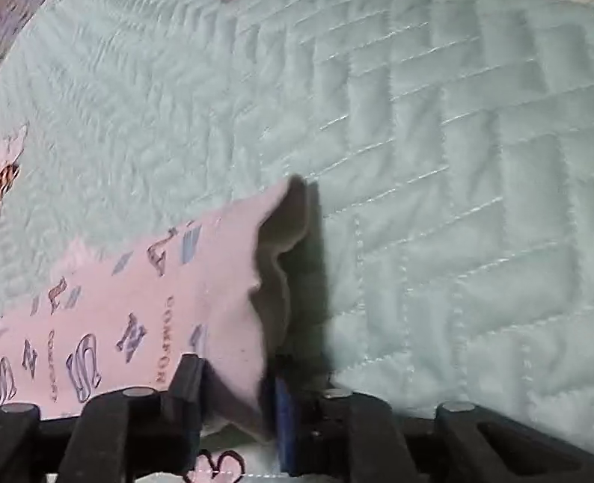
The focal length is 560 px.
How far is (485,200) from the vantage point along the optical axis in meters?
0.12

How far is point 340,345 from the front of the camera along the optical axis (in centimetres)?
13.0

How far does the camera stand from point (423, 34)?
0.16 metres

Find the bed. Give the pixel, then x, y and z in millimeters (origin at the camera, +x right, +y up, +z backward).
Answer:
[539, 196], at (52, 9, -112)

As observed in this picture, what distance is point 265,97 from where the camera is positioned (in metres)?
0.20

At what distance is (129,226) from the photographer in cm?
22.5

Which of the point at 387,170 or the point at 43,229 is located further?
the point at 43,229

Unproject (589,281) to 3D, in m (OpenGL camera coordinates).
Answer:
(0.057, -0.008, -0.097)

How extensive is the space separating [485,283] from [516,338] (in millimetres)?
14

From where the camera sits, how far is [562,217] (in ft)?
0.35

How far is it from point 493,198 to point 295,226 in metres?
0.05

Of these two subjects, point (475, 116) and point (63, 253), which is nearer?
point (475, 116)

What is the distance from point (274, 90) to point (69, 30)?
1.393 ft

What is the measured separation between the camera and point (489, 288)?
111 mm

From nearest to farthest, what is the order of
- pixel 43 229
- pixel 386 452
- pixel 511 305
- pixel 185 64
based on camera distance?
pixel 386 452, pixel 511 305, pixel 185 64, pixel 43 229

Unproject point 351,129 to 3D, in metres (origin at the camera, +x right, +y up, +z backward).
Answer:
(0.016, 0.032, -0.160)

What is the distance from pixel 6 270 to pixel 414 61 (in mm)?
283

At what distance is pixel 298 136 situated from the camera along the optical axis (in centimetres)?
17.4

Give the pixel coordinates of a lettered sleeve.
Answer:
(120, 324)
